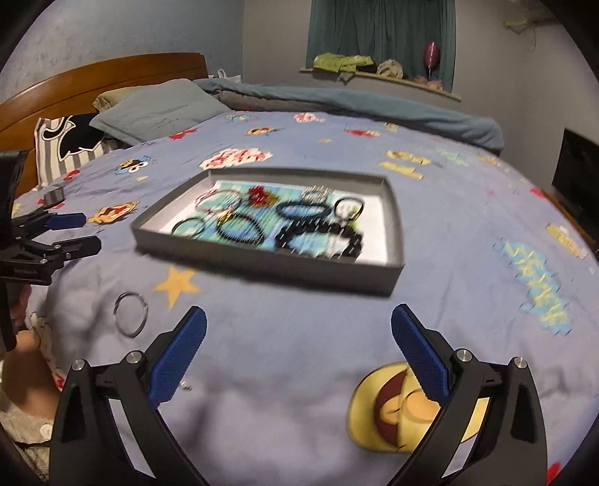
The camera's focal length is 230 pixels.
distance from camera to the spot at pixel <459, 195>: 13.8 inches
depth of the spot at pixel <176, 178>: 16.3 inches
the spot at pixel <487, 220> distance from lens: 11.0 inches
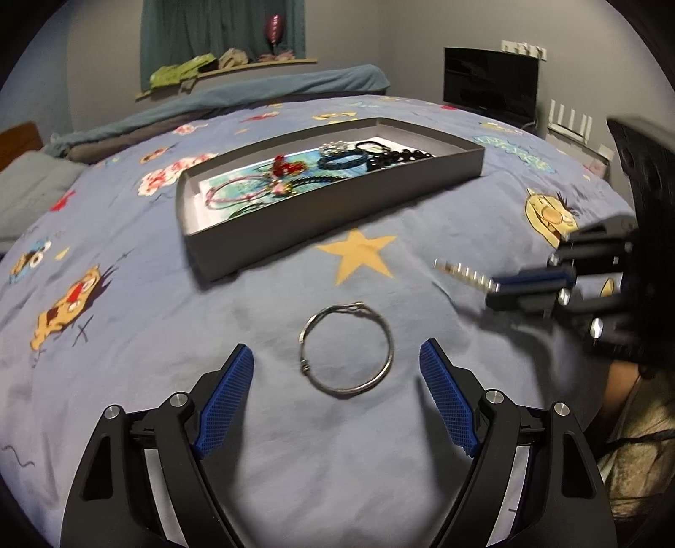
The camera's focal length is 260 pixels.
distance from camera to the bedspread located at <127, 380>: 3.6 inches
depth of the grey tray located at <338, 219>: 7.0 inches
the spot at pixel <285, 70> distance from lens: 68.1 inches
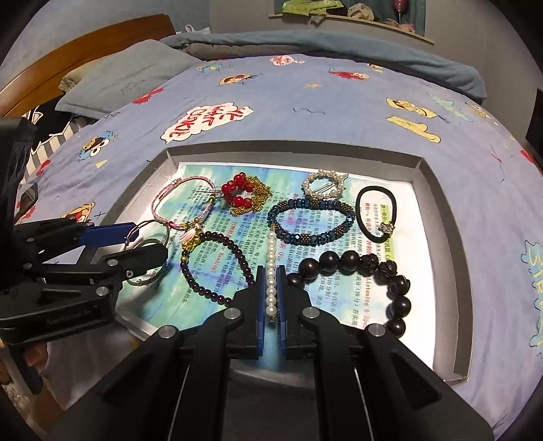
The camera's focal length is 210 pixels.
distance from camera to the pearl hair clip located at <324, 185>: 7.3 inches
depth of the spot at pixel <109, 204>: 8.7 inches
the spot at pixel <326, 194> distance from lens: 7.0 inches
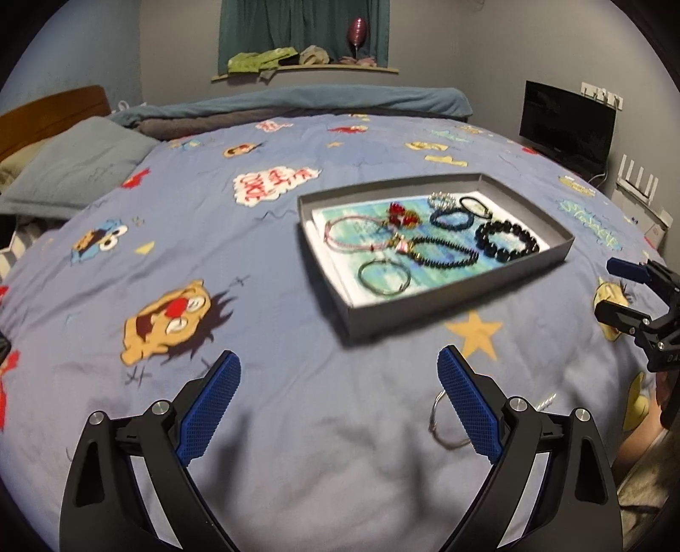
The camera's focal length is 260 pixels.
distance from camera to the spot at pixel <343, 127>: 30.4 inches
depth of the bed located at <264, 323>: 7.5 inches
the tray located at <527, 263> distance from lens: 7.7 inches
